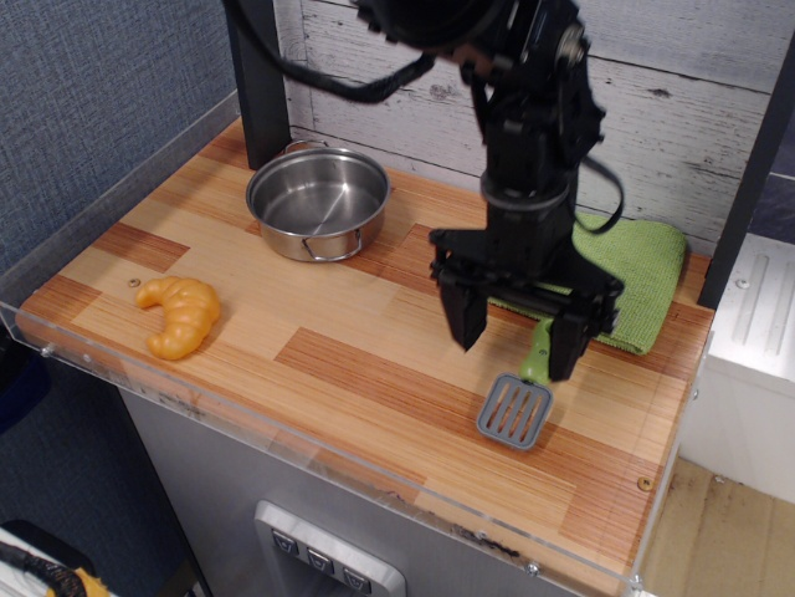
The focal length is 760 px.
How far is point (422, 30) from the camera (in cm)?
23.3
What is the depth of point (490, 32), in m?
0.25
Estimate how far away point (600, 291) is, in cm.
35.3
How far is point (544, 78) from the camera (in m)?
0.28
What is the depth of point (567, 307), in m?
0.37
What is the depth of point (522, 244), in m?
0.35
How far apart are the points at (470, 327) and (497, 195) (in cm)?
10.0
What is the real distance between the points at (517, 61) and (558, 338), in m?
0.16
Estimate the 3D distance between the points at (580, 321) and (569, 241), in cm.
4.4
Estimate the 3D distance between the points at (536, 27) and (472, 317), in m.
0.18
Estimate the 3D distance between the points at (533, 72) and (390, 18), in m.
0.06
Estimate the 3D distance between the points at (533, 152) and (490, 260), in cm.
6.9
